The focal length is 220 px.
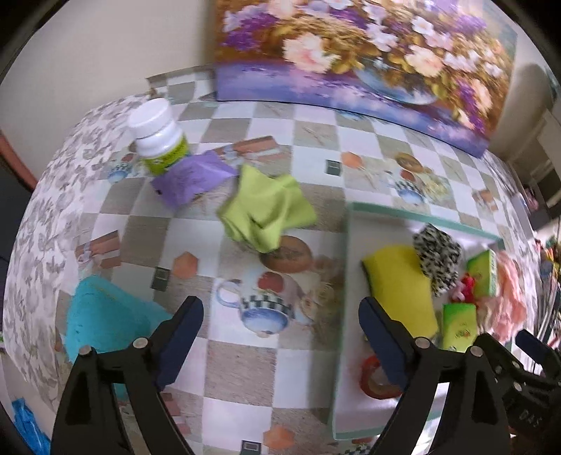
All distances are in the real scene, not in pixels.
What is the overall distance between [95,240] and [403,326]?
333 mm

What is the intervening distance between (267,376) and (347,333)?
85 mm

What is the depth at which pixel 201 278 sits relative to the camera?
0.666ft

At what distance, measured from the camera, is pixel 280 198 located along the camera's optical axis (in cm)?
21.5

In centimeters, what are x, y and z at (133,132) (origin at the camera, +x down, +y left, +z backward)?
(-10.9, 14.6, -15.9)

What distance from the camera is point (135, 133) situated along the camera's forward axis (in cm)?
16.1

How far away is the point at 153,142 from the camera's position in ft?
0.583

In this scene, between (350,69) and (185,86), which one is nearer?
(350,69)

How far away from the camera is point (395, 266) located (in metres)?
0.178

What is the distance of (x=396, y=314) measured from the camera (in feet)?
0.531

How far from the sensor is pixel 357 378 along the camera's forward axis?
0.167 m

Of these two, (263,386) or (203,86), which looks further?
(203,86)

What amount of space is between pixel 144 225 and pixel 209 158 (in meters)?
0.112

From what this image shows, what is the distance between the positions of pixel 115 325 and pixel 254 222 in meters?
0.148

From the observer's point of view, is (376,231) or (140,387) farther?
(376,231)

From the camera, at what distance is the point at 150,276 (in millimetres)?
200

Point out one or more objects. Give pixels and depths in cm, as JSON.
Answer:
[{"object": "purple packet", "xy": [193, 178], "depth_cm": 21.9}, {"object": "green cloth", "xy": [268, 213], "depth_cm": 20.5}]

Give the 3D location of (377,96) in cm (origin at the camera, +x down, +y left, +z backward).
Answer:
(-24.9, -16.8, -28.1)
